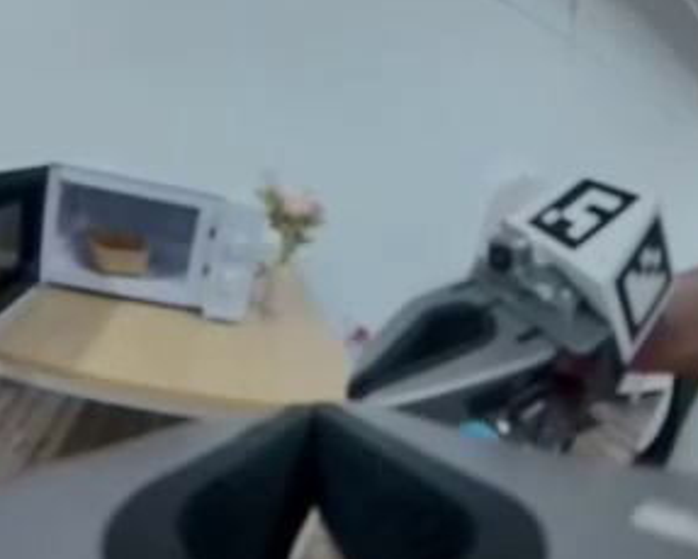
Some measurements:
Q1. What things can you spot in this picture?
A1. I can see a microwave with a tan basket-like item, some flowers, a wooden surface, dark gripper fingers and another gripper device with a marked white block.

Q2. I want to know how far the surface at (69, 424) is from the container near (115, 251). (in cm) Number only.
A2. 98.7

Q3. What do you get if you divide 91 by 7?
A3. It's 13

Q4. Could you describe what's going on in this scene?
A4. A gripper camera looks out over a room with a pale wall and a light wooden surface, where a white microwave stands beside some flowers. On the right is another gripper device with a white block carrying black-and-white markers, and part of a person's hand or arm is visible next to it. The view is tilted and rather blurry.

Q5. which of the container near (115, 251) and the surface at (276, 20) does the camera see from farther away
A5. surface at (276, 20)

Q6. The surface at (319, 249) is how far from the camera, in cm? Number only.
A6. 149.8

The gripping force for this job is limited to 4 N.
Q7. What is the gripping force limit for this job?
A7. 4 N

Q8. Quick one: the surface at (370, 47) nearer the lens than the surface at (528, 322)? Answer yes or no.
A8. No

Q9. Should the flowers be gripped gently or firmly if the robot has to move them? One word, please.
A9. Gently

